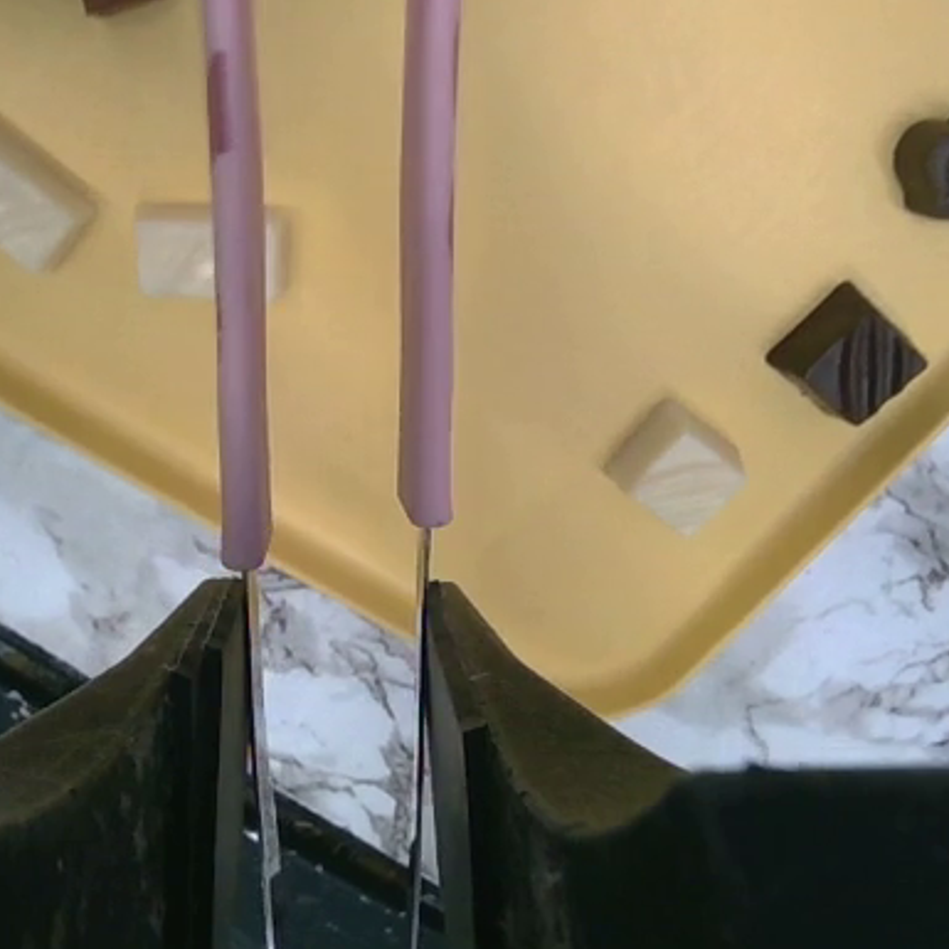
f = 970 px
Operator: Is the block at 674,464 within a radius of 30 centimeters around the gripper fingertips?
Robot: yes
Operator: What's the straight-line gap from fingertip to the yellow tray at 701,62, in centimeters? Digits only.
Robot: 15.4
